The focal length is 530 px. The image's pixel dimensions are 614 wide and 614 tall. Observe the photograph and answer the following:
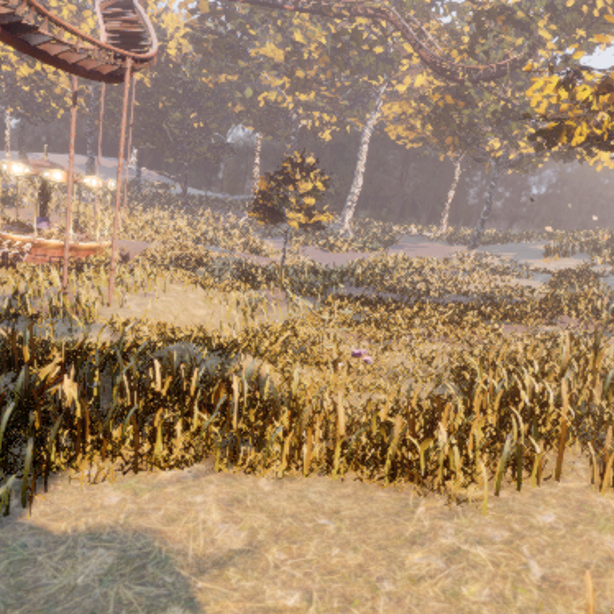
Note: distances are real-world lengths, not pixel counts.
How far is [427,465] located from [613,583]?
343 cm

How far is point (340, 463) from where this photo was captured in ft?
30.1

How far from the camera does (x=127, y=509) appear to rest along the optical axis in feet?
24.0

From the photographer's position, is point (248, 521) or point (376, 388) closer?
point (248, 521)

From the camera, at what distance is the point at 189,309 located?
2339 cm

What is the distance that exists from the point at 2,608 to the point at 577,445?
29.4 feet

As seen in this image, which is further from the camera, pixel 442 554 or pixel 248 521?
pixel 248 521

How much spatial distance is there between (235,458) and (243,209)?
245 ft

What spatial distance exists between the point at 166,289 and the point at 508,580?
2191cm

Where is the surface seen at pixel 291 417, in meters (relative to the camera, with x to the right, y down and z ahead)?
(-0.33, 2.29, 10.43)

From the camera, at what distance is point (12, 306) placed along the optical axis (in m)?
19.2

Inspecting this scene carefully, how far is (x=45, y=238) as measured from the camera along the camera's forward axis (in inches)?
1187

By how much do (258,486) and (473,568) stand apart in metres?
3.54

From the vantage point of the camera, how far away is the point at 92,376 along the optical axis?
33.9 ft

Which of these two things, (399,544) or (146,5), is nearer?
(399,544)

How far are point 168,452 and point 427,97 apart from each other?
51.6m

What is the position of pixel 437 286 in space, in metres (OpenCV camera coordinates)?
(7.27, -0.96, 30.11)

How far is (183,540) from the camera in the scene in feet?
22.2

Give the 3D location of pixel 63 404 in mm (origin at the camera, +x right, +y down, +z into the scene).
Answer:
(-4767, 1943, 9921)

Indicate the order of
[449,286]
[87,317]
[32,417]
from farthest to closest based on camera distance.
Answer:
[449,286] → [87,317] → [32,417]

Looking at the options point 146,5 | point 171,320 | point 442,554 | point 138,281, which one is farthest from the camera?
point 146,5

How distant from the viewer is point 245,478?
28.3 ft

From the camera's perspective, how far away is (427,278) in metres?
33.1
